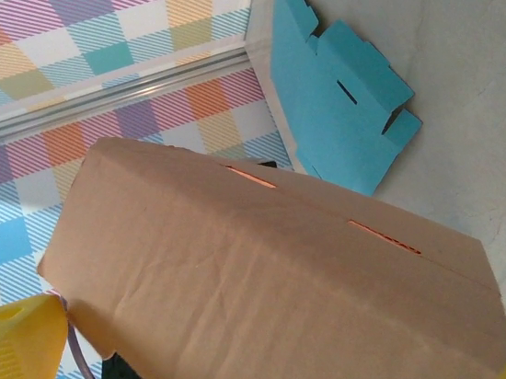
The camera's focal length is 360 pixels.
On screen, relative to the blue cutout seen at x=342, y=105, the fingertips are lower.
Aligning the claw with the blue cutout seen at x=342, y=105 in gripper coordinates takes 0.146 meters right and 0.041 meters down.
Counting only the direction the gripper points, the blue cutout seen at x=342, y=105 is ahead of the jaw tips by 0.355 meters.
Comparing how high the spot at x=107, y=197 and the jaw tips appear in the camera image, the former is higher.
